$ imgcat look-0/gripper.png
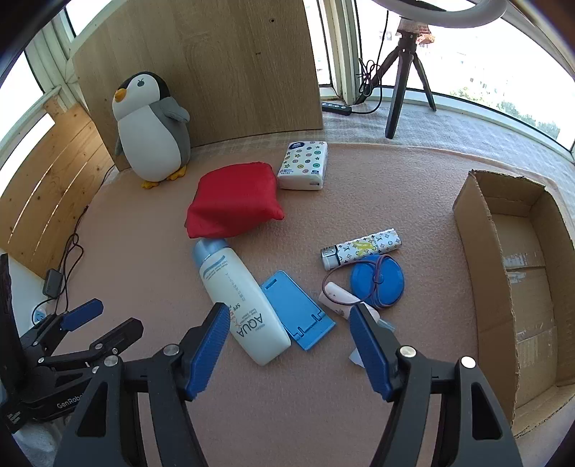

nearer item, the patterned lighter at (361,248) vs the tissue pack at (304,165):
The patterned lighter
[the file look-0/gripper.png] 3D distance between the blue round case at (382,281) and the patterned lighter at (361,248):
3.9 cm
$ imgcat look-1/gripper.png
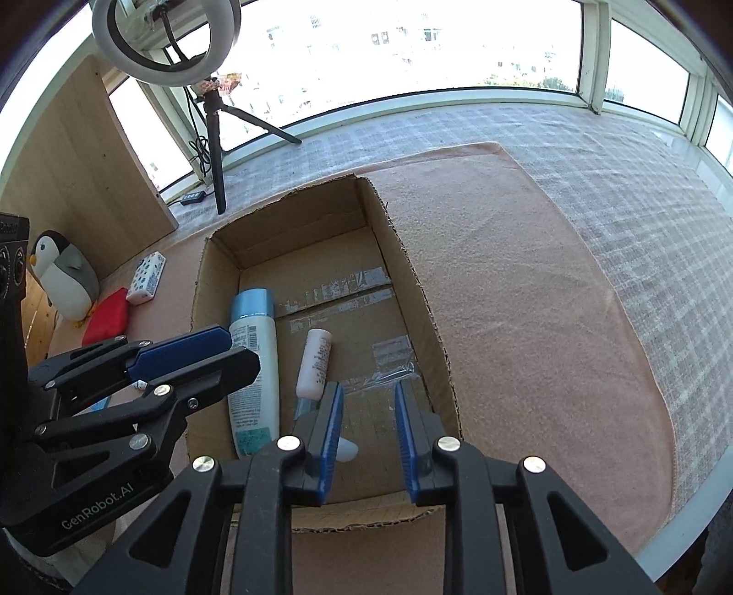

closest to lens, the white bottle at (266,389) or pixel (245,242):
The white bottle at (266,389)
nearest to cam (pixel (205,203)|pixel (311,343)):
Pixel (311,343)
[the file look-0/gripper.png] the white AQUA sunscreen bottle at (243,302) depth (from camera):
18.6 cm
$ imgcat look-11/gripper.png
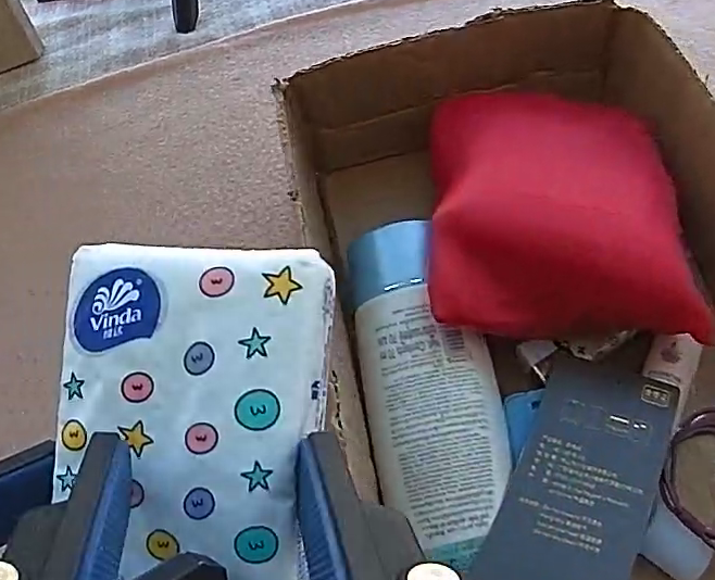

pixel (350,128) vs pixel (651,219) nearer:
Pixel (651,219)
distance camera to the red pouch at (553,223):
22.1 cm
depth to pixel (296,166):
24.5 cm
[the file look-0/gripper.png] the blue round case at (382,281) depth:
18.3 cm
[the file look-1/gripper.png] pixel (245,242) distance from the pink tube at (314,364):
15.5 cm
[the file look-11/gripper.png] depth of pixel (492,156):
24.4 cm
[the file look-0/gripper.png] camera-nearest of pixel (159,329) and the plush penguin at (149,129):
Pixel (159,329)
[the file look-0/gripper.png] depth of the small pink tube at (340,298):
17.9 cm
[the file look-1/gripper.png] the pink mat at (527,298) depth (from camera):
21.4 cm
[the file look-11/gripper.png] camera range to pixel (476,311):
22.3 cm
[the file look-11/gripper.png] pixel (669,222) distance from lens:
22.6 cm
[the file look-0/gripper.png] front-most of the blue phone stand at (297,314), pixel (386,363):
Pixel (386,363)
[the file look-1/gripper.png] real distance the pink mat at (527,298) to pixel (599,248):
12.5 cm
